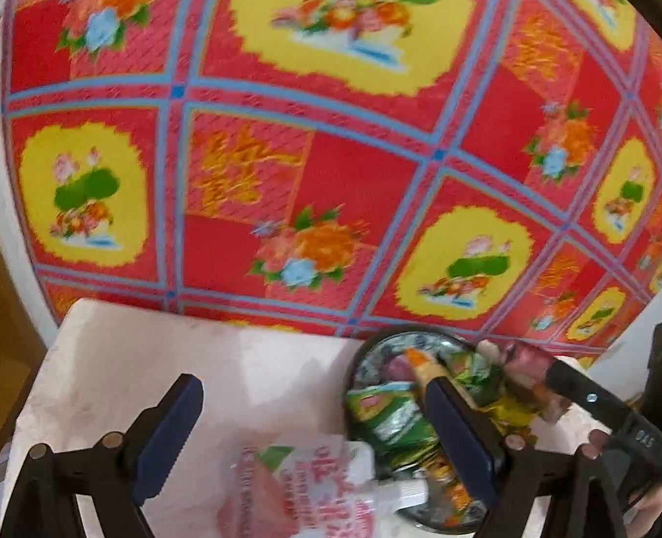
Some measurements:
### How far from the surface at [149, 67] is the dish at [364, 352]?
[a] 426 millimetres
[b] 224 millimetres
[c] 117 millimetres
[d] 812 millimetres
b

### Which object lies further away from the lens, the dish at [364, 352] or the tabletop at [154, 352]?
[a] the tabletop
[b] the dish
b

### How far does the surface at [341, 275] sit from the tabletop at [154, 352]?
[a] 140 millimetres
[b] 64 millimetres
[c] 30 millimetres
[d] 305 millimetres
a

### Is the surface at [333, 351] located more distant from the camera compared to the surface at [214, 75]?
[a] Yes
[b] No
a

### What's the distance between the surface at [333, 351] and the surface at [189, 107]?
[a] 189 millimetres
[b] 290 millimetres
a

